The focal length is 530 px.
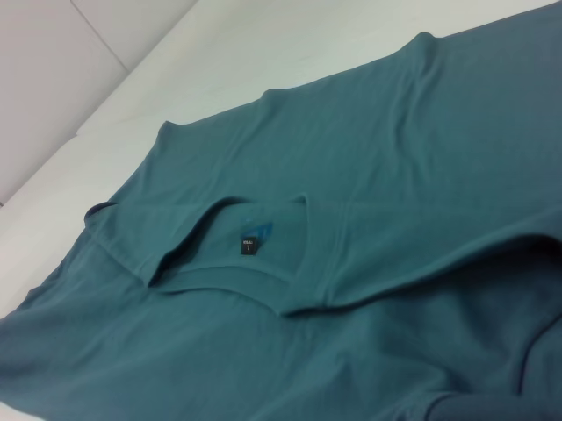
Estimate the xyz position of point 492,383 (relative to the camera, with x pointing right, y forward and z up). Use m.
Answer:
(0.094, 0.245, -0.078)

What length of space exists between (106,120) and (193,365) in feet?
2.316

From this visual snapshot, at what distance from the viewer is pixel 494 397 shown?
0.767 ft

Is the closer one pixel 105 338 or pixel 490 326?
pixel 490 326

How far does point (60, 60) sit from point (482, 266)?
959 millimetres

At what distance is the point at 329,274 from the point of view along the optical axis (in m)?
0.345

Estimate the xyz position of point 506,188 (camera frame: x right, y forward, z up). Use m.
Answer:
(0.132, 0.322, 0.015)

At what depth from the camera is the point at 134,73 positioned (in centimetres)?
111.0

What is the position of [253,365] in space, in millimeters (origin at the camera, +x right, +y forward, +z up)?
(-20, 332, -95)

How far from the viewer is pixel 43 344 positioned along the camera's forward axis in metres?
0.481

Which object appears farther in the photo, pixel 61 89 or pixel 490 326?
pixel 61 89

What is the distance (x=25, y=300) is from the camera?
1.840 ft

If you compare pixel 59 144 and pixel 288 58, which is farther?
pixel 59 144

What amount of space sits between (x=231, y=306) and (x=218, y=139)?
27.8cm

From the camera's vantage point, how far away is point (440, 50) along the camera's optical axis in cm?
47.8

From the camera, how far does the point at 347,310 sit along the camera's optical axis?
1.054ft

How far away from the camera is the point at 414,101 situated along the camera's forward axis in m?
0.437

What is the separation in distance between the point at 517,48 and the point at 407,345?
26.8cm

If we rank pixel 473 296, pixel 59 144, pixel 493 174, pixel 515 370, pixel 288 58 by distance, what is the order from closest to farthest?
1. pixel 515 370
2. pixel 473 296
3. pixel 493 174
4. pixel 288 58
5. pixel 59 144

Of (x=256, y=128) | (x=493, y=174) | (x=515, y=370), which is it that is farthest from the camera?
(x=256, y=128)

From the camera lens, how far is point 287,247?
0.392 m

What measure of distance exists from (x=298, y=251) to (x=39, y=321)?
0.289 metres

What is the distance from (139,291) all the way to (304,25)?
45.3cm
